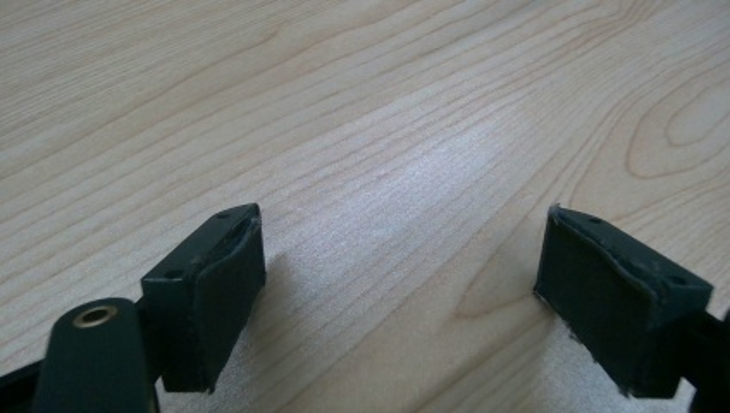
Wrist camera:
So how far is the surface at (x=92, y=138) from the surface at (x=674, y=92)? roughly 208 mm
i need the depth for the surface at (x=601, y=104) roughly 134 mm
I need to know which of the surface at (x=164, y=197) and the surface at (x=674, y=92) is farther from the camera. the surface at (x=674, y=92)
How much distance separates the camera from the surface at (x=116, y=207)? roughly 114 mm
Camera distance of the surface at (x=303, y=394)? roughly 91 mm
Between the surface at (x=92, y=138) and the surface at (x=119, y=284), what's closest to the camera? the surface at (x=119, y=284)
Judging from the image, how far is the surface at (x=303, y=394) from the surface at (x=116, y=207)? roughly 80 mm
I need the actual distance from the surface at (x=164, y=197) to the surface at (x=601, y=104), not the on-screen one. roughly 153 mm
